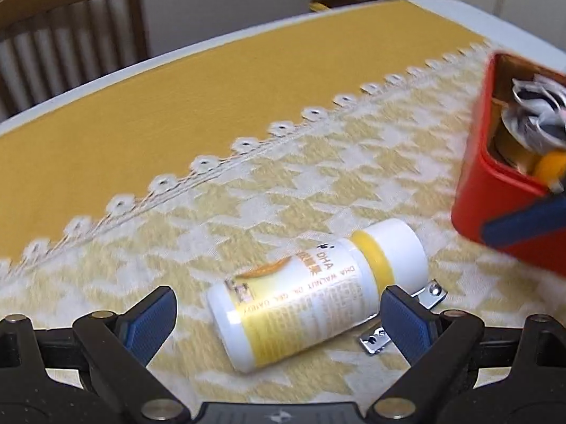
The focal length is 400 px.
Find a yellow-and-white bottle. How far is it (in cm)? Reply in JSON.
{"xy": [290, 304], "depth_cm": 16.6}
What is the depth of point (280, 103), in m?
0.341
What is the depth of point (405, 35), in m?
0.448
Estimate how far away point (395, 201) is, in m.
0.264
